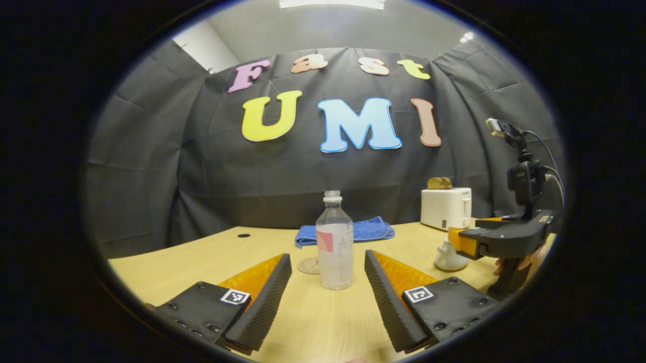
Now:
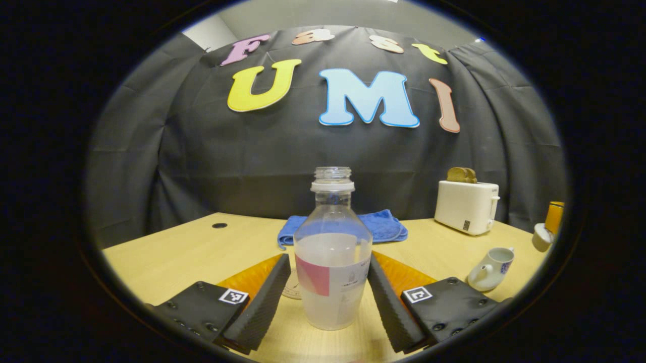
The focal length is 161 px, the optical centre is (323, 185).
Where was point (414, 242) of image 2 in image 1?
[400, 239]
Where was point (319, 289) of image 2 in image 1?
[327, 249]
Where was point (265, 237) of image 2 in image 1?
[284, 242]
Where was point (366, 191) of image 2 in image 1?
[361, 204]
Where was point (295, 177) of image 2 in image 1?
[305, 195]
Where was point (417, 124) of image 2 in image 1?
[399, 145]
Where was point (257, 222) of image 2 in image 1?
[275, 232]
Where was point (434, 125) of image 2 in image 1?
[416, 142]
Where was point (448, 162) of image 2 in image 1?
[431, 173]
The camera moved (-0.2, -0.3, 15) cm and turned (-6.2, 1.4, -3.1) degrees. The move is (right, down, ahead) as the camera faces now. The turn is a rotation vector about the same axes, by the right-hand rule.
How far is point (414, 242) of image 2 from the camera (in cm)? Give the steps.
Match in image 1: (400, 239)
Lens distortion: too large to triangulate
Depth ≈ 36.0 cm
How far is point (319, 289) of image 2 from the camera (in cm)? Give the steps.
Match in image 1: (327, 249)
Lens distortion: too large to triangulate
Depth ≈ 10.3 cm
